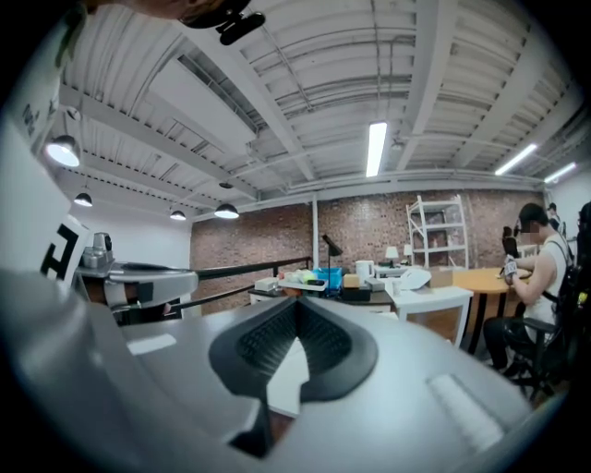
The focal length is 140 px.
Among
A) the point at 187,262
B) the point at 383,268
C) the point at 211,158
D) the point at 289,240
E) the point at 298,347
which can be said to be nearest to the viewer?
the point at 298,347

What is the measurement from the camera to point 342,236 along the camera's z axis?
9.965 feet

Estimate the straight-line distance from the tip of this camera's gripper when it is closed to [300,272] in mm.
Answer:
1100

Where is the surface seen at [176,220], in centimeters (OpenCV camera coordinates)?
(-510.0, -42.8, 477.4)

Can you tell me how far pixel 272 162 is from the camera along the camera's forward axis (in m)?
2.103

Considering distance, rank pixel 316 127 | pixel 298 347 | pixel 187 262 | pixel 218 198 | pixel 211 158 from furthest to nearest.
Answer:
pixel 187 262, pixel 218 198, pixel 211 158, pixel 316 127, pixel 298 347

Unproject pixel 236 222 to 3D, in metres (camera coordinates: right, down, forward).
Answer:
(-1.997, -0.274, 4.343)

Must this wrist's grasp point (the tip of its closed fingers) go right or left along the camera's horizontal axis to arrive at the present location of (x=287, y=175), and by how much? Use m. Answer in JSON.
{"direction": "left", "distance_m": 0.234}

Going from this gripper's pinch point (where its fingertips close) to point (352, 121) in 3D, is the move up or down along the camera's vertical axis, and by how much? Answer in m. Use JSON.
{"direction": "up", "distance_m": 1.668}

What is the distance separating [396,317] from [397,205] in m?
2.865

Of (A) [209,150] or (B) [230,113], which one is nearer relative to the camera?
(B) [230,113]

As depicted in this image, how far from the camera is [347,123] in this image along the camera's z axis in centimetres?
171.3

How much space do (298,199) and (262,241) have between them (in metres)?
1.543

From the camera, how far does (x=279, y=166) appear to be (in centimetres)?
285.9

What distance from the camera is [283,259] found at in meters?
3.515

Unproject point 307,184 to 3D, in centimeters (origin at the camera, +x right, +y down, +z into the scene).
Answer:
(22.5, -100.6, 293.0)

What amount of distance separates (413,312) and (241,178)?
393.6 centimetres

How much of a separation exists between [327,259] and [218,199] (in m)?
4.315

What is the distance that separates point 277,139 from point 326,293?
236.9cm

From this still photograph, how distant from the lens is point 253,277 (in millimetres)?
3810

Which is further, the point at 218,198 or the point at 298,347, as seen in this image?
the point at 218,198

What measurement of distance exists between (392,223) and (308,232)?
192.3 cm

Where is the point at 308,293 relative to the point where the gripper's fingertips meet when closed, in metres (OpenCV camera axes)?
(0.093, 0.429, 0.903)

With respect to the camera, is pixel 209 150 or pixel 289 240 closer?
pixel 209 150

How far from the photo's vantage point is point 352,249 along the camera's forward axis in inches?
114.56

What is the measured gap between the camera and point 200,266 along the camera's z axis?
4867mm

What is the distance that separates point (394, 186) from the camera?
2670mm
